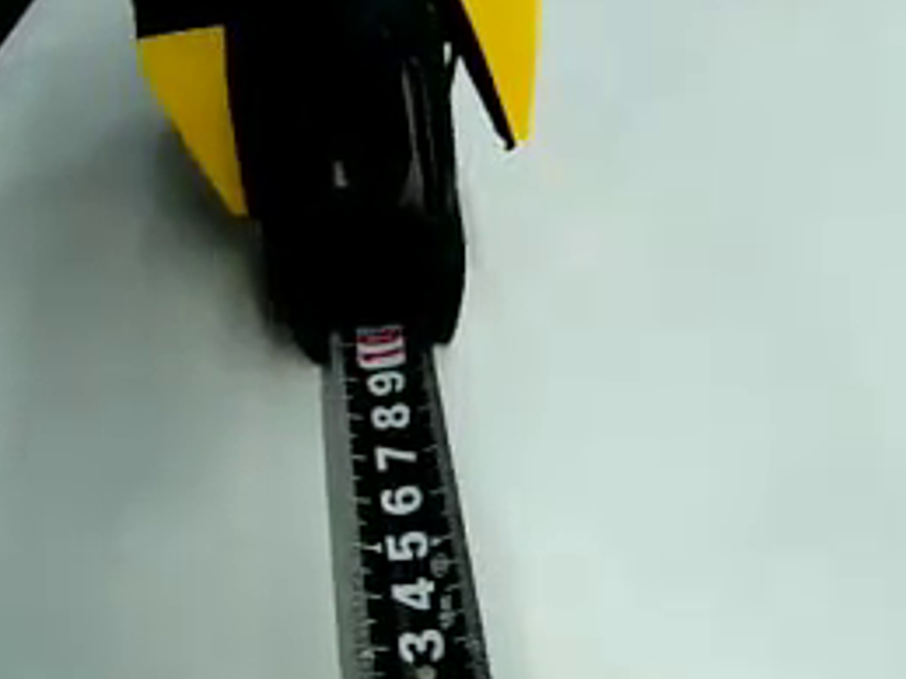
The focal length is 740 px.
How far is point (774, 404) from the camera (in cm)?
16.9
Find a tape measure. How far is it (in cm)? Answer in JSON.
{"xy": [418, 663], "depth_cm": 12.6}
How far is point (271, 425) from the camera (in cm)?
17.2
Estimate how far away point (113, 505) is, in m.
0.160
